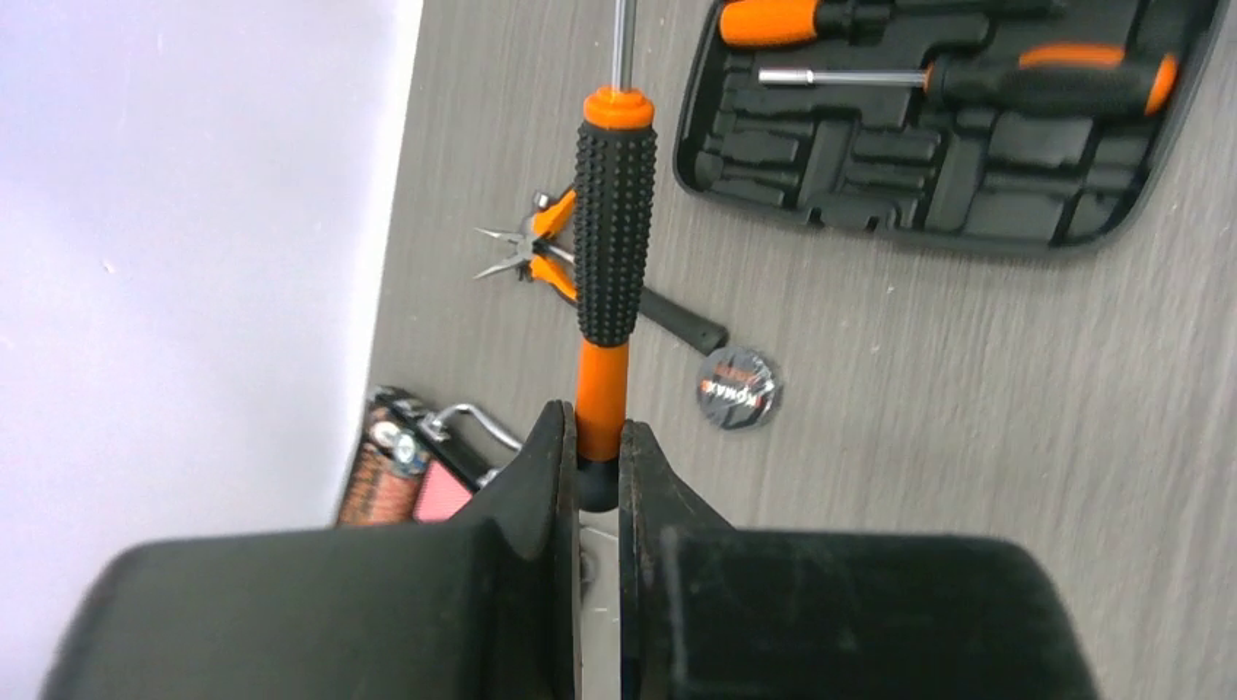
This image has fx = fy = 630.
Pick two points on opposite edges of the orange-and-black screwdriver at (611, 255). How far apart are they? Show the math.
Real size ~ 1.3 cm
Endpoints: (574, 253), (646, 258)
Apparent size = sqrt((646 - 574)**2 + (258 - 253)**2) = 72 px
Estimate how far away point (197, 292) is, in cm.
57.6
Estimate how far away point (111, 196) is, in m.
0.52
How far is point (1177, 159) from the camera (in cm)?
28.2
